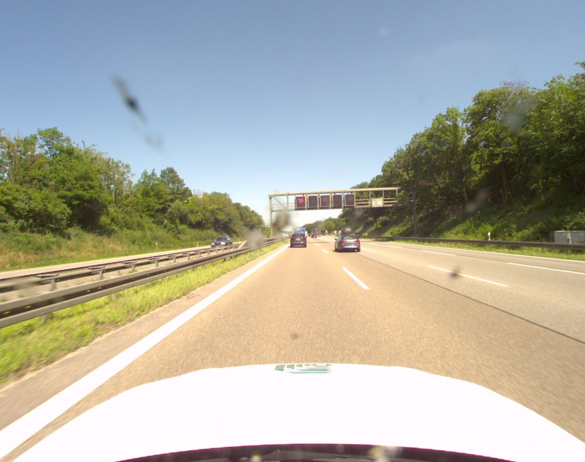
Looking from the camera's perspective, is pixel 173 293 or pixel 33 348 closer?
pixel 33 348

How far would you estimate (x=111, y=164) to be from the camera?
60.1 m

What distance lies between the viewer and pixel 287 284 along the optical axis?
10344mm

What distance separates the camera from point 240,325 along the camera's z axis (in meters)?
5.88

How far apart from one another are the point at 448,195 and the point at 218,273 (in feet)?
162

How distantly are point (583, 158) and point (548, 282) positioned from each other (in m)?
22.5

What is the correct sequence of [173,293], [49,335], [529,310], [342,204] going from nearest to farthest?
[49,335] → [529,310] → [173,293] → [342,204]

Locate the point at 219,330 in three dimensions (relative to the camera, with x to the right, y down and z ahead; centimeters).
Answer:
(-117, 157, 563)

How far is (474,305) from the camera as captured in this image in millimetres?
6895

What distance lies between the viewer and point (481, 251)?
23.3 metres

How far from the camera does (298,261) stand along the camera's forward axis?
62.2 feet

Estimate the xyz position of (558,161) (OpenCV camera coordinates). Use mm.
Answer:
(20637, -5358, 26798)

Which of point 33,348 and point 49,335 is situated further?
point 49,335

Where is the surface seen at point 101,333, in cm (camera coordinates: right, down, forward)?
(-294, 156, 543)

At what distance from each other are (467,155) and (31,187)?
55212mm

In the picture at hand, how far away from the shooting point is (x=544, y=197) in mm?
33245

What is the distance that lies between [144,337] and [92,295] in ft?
5.48

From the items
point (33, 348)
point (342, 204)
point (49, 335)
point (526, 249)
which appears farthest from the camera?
point (342, 204)

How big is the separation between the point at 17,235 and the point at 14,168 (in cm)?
1408

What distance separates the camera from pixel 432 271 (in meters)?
12.8

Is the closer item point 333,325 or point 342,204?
point 333,325

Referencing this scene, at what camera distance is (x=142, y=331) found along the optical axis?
222 inches

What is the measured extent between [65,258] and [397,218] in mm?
62669
